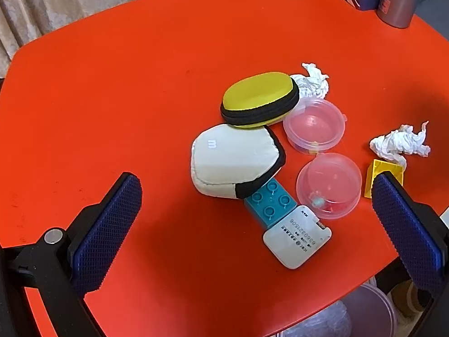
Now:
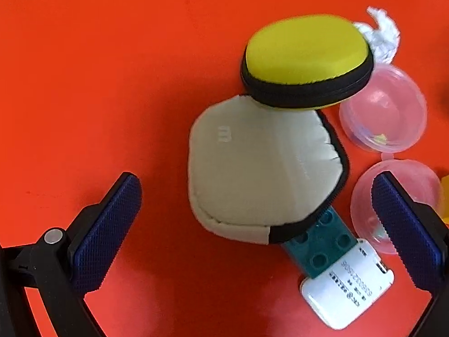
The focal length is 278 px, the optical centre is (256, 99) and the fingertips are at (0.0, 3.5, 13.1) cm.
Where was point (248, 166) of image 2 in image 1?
[225, 157]
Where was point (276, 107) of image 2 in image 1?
[239, 125]
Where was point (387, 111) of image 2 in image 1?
[319, 128]
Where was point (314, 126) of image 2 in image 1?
[265, 136]
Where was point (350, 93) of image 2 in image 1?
[281, 112]
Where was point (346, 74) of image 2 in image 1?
[277, 103]
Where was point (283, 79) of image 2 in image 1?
[240, 107]
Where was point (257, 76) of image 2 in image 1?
[226, 108]
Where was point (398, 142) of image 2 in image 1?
[325, 144]
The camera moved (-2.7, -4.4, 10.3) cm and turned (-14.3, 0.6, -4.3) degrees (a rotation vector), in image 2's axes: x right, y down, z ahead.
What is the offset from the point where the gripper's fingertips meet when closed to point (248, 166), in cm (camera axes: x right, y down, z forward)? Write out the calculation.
In image 1: (225, 157)
Lens distortion: small
Corrected for the turn = (225, 157) rotated by (14.3, -0.6, 4.3) degrees = (221, 84)
Parallax in y = 84 − 166 = -82 px
Pixels from centre = 84 − 99 = -15 px
Depth = (focal length × move down − pixels from centre × move ahead) ÷ parallax = (278 × (-4.4) − (-15) × 10.3) ÷ (-82) = (-1223.2 − (-154.5)) ÷ (-82) = -1068.7 ÷ (-82) = 13.0 cm
Right of the camera = (x − centre x) × depth ÷ focal length = (248 − 256) × 13.0 ÷ 278 = -0.4 cm
Down from the camera = (y − centre y) × depth ÷ focal length = (166 − 99) × 13.0 ÷ 278 = 3.1 cm
From the fingertips = (right, down, depth) − fingertips = (-0.4, 3.1, 13.0) − (0.0, 3.5, 13.1) = (-0.4, -0.4, -0.1) cm
If I closed now, would that point be between the fingertips? yes
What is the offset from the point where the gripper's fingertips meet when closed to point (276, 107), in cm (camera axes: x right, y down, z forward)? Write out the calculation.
In image 1: (239, 125)
Lens distortion: small
Corrected for the turn = (239, 125) rotated by (14.3, -0.6, 4.3) degrees = (237, 54)
Parallax in y = 54 − 107 = -53 px
Pixels from centre = 54 − 99 = -45 px
Depth = (focal length × move down − pixels from centre × move ahead) ÷ parallax = (278 × (-4.4) − (-45) × 10.3) ÷ (-53) = (-1223.2 − (-463.5)) ÷ (-53) = -759.7 ÷ (-53) = 14.3 cm
Right of the camera = (x − centre x) × depth ÷ focal length = (276 − 256) × 14.3 ÷ 278 = 1.0 cm
Down from the camera = (y − centre y) × depth ÷ focal length = (107 − 99) × 14.3 ÷ 278 = 0.4 cm
From the fingertips = (right, down, depth) − fingertips = (1.0, 0.4, 14.3) − (0.0, 3.5, 13.1) = (1.0, -3.1, 1.2) cm
If I closed now, would that point be between the fingertips? no
